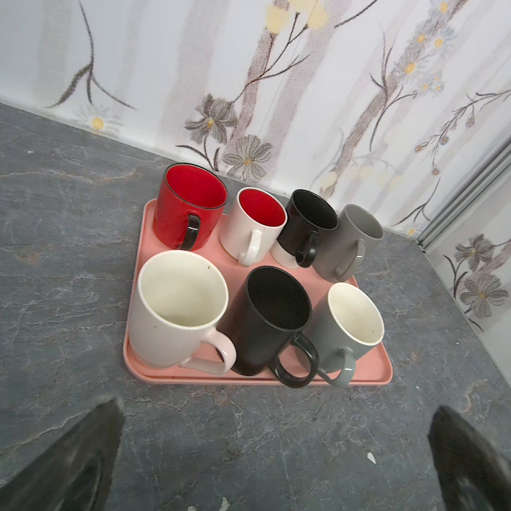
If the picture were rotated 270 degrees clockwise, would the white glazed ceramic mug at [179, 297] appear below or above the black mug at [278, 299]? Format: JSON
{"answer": "below"}
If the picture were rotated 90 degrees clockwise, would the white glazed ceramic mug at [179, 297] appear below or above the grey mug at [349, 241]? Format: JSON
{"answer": "above"}
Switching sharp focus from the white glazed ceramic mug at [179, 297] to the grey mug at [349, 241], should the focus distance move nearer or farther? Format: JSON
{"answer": "farther"}
